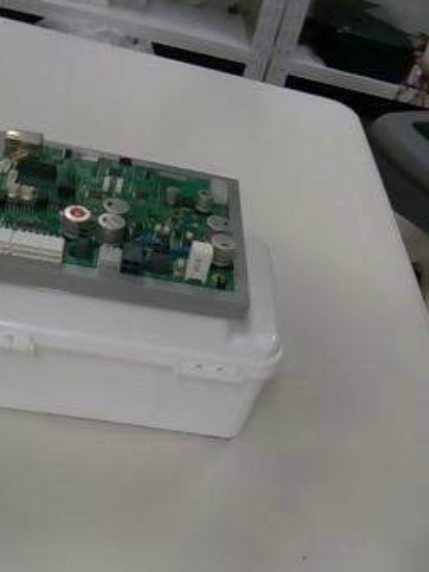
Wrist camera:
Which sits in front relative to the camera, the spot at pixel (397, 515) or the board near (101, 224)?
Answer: board near (101, 224)
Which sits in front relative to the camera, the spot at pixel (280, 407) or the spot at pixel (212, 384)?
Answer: spot at pixel (212, 384)
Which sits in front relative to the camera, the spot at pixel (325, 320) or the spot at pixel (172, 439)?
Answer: spot at pixel (172, 439)
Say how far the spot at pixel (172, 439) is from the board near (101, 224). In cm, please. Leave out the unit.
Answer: 19.1
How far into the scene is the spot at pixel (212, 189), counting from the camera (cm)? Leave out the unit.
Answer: 54.0
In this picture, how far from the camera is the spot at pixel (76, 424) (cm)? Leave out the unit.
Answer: 52.4
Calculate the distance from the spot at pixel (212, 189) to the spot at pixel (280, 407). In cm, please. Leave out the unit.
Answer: 20.4
